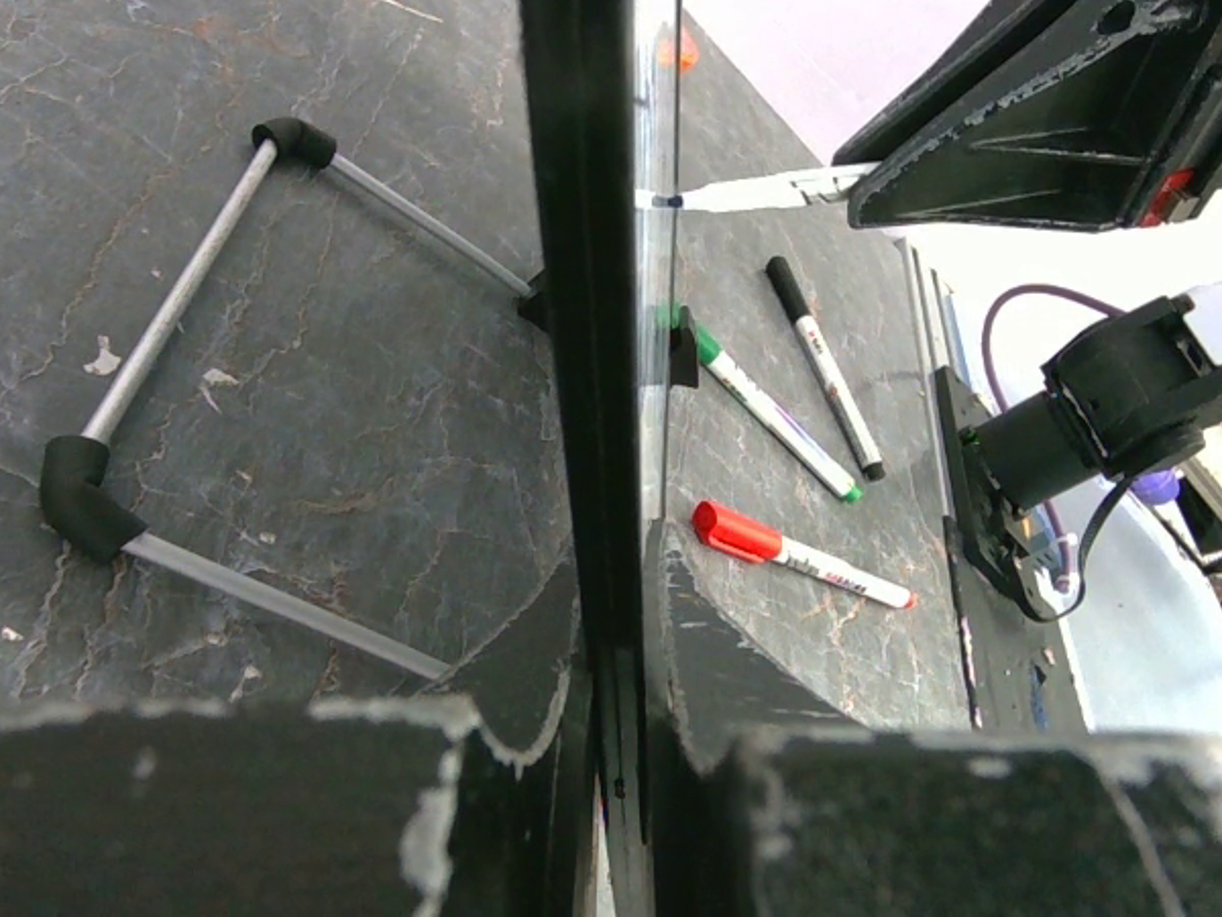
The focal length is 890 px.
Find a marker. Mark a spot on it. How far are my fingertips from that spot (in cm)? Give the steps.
Where the fingertips would meet: at (621, 541), depth ≈ 14.9 cm
Marker: at (838, 392), depth ≈ 47.2 cm
Ahead = object depth - fingertip depth = 47.2 - 14.9 = 32.3 cm
Right of the fingertips ≈ 11.1 cm
Down from the fingertips ≈ -4.0 cm
Distance = √(ahead² + right² + down²) = √(32.3² + 11.1² + (-4.0)²) = 34.4 cm
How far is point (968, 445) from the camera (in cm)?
56.7
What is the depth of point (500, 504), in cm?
25.5
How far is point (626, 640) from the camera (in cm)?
8.4
